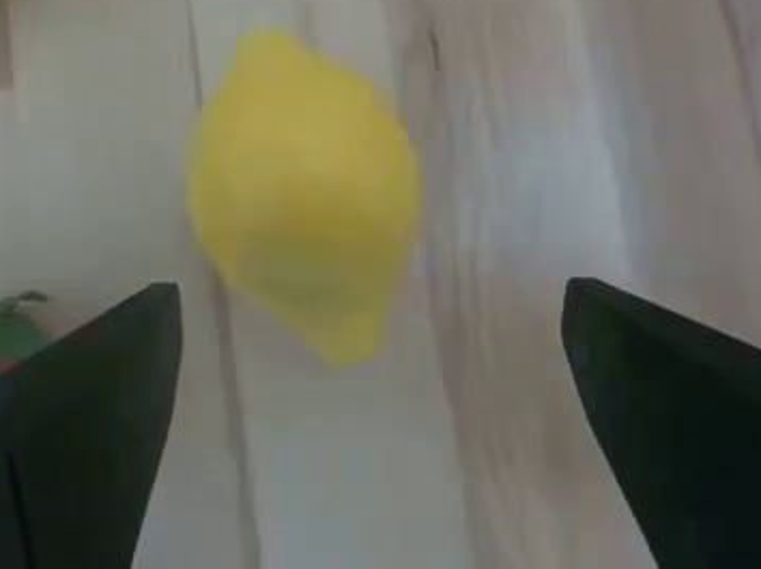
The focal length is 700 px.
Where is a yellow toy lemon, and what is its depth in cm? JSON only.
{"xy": [302, 200], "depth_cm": 12.2}
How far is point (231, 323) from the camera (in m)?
0.154
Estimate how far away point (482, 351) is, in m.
0.150
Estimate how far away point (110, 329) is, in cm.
8.6
